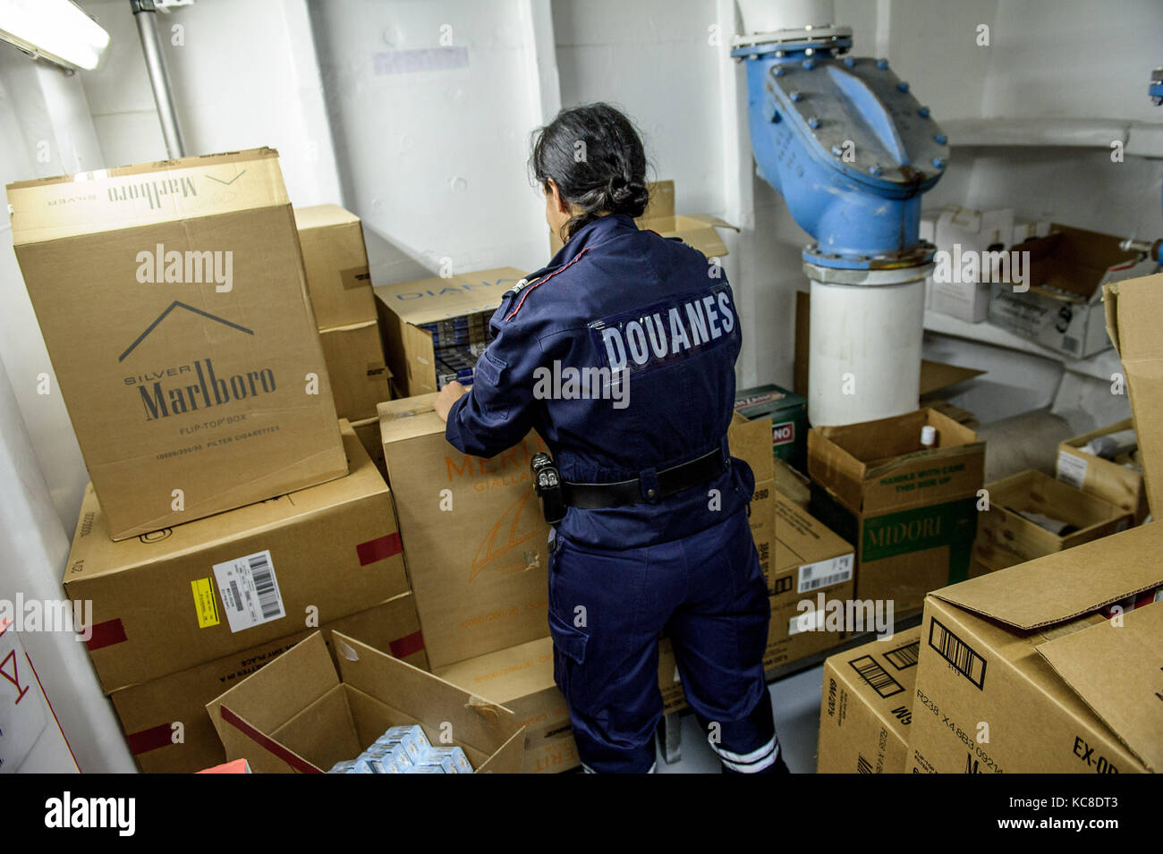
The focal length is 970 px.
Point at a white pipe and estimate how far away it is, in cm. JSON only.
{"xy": [864, 351], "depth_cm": 248.2}
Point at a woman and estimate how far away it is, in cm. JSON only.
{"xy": [632, 457], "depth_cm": 162.8}
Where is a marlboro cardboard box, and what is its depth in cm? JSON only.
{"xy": [179, 333], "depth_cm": 161.8}
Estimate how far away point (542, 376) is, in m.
1.58
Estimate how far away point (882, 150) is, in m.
2.27
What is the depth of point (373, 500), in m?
1.80
